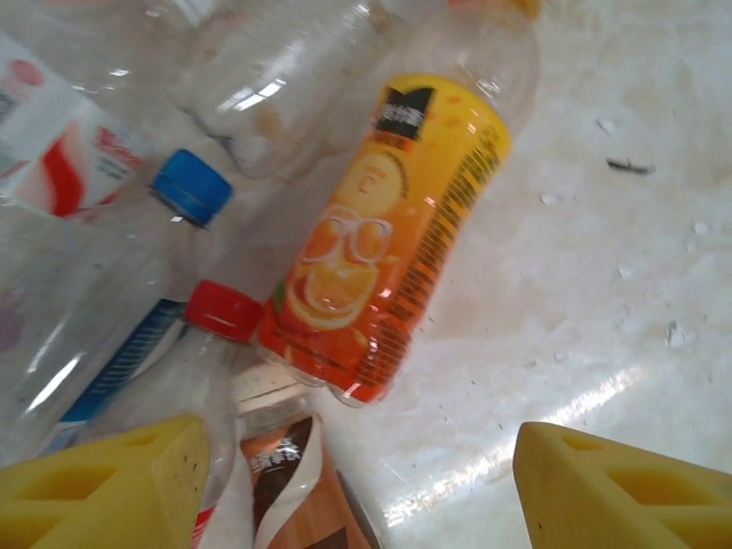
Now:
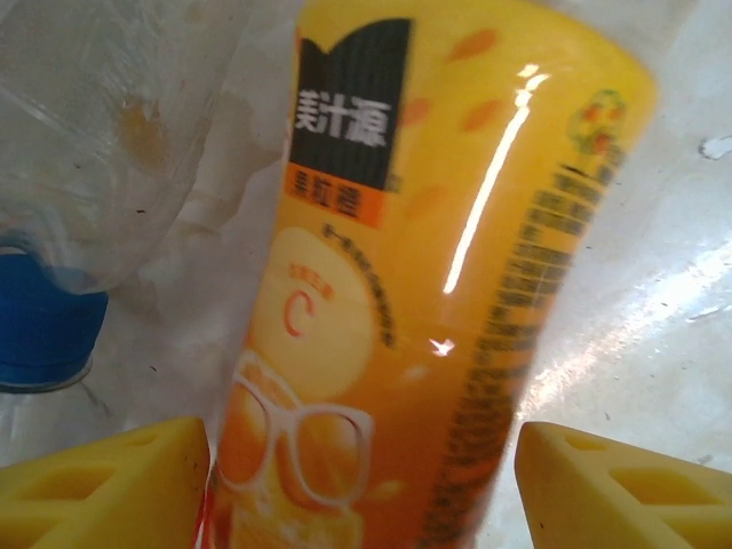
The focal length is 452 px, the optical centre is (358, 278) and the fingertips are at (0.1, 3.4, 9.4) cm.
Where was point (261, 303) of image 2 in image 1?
[345, 184]
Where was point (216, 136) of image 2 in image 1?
[313, 139]
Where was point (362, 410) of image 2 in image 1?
[389, 222]
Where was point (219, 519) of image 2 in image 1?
[297, 282]
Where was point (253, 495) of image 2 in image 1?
[326, 260]
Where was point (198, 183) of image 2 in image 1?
[296, 160]
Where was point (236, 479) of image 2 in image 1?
[316, 256]
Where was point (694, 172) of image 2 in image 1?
[535, 205]
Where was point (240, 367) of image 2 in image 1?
[327, 213]
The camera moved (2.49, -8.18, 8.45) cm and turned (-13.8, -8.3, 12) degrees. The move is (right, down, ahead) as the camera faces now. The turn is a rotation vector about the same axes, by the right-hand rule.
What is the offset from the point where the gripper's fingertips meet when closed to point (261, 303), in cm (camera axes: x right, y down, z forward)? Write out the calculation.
Same point in image 1: (345, 184)
Lens distortion: small
Without the rotation = (345, 184) rotated by (13.8, 8.3, -12) degrees = (379, 60)
Disparity in y = 60 - 303 = -243 px
Pixels from centre = 60 - 278 = -218 px
Depth = (focal length × move down - pixels from centre × move ahead) / disparity = (452 × (-8.18) - (-218) × 8.45) / (-243) = (-3697.36 - (-1842.1)) / (-243) = -1855.26 / (-243) = 7.6 cm
Right of the camera = (x - centre x) × depth / focal length = (261 - 358) × 7.6 / 452 = -1.6 cm
Down from the camera = (y - centre y) × depth / focal length = (303 - 278) × 7.6 / 452 = 0.4 cm
Offset = (right, down, depth) - fingertips = (-1.6, 0.4, 7.6) - (0.1, 3.4, 9.4) = (-1.7, -3.0, -1.8) cm
Between the fingers? no
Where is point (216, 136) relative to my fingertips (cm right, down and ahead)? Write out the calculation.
Same point in image 1: (313, 139)
Lens distortion: small
Without the rotation = (313, 139) rotated by (13.8, 8.3, -12) degrees = (334, 17)
Disparity in y = 17 - 136 = -119 px
Pixels from centre = 17 - 278 = -261 px
Depth = (focal length × move down - pixels from centre × move ahead) / disparity = (452 × (-8.18) - (-261) × 8.45) / (-119) = (-3697.36 - (-2205.45)) / (-119) = -1491.91 / (-119) = 12.5 cm
Right of the camera = (x - centre x) × depth / focal length = (216 - 358) × 12.5 / 452 = -3.9 cm
Down from the camera = (y - centre y) × depth / focal length = (136 - 278) × 12.5 / 452 = -3.9 cm
Offset = (right, down, depth) - fingertips = (-3.9, -3.9, 12.5) - (0.1, 3.4, 9.4) = (-4.0, -7.3, 3.1) cm
Between the fingers? no
